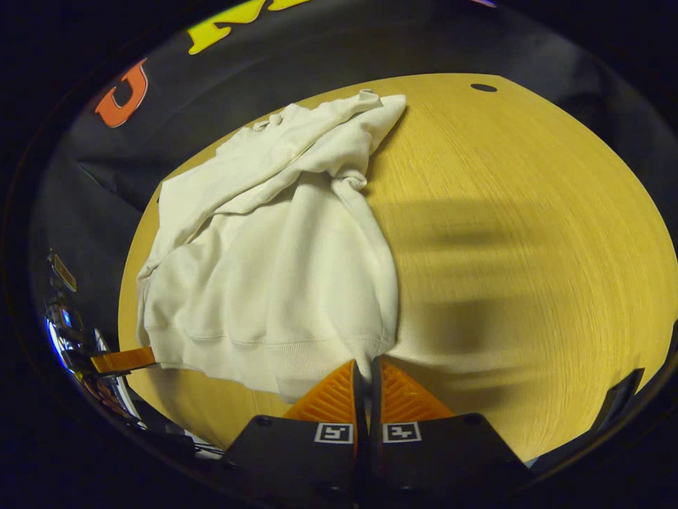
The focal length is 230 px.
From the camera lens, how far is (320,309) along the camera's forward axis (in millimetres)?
166

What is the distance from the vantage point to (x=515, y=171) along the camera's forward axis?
0.173m

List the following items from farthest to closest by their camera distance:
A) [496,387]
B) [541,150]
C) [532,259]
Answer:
1. [541,150]
2. [532,259]
3. [496,387]

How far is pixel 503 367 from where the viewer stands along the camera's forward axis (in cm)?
11.1

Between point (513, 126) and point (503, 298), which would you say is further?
point (513, 126)

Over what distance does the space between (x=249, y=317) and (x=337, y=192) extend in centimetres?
15.2

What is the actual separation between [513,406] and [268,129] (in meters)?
0.550

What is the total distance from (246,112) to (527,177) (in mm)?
633

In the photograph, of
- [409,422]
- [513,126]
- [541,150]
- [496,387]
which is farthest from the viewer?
[513,126]

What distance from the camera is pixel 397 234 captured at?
19.0 centimetres

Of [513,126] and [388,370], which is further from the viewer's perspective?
[513,126]

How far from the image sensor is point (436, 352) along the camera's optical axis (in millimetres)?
137

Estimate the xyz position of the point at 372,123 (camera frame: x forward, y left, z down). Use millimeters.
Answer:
(218, -33, -171)

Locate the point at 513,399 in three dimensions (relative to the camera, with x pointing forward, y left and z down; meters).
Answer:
(0.095, -0.124, 0.122)

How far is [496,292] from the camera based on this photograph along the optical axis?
13.8 centimetres

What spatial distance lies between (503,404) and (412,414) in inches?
3.96

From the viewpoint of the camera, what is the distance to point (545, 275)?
0.125m

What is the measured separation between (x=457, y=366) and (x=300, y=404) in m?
0.111

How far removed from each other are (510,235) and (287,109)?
19.00 inches

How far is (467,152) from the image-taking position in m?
0.204

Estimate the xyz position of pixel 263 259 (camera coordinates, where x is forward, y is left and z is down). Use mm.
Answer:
(210, 73, 5)

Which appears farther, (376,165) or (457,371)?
(376,165)

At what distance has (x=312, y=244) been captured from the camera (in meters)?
0.190
